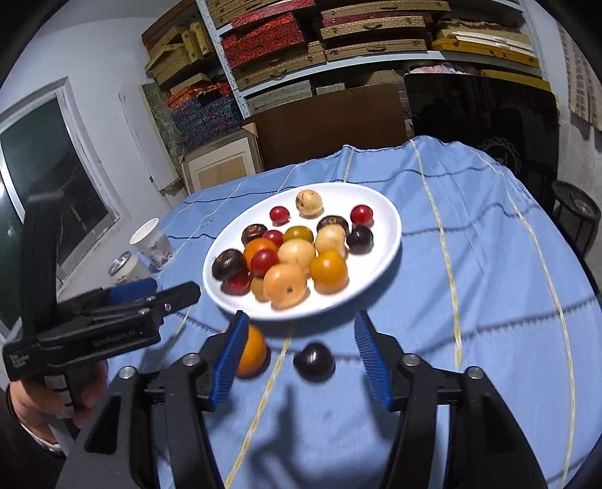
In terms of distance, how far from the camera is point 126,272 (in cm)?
27.6

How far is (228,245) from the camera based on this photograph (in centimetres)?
33.7

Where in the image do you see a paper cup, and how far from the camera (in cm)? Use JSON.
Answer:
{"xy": [152, 244], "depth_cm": 35.8}

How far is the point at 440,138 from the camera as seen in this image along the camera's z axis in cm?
88.4

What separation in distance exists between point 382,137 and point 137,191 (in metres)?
1.504

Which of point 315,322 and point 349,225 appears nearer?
point 315,322

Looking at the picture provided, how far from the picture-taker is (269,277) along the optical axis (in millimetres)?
218

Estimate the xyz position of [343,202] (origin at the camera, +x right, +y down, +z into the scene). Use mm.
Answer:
(62, -81, 340)

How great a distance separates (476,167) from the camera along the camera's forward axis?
1.068ft

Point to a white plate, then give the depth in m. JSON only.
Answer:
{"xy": [384, 233], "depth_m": 0.262}

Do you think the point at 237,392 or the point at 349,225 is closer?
the point at 237,392

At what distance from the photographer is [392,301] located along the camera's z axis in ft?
0.691

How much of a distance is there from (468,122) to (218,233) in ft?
3.895

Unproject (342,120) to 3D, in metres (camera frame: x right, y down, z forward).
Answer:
(0.206, -0.712, 1.052)

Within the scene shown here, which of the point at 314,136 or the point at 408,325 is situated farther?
the point at 314,136

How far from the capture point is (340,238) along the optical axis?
0.795 feet

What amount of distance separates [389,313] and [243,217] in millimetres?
268

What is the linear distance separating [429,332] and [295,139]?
1.254 m

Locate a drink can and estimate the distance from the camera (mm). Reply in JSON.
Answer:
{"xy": [124, 265], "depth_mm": 276}

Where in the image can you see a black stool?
(575, 214)

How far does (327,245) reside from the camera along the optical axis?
0.794ft
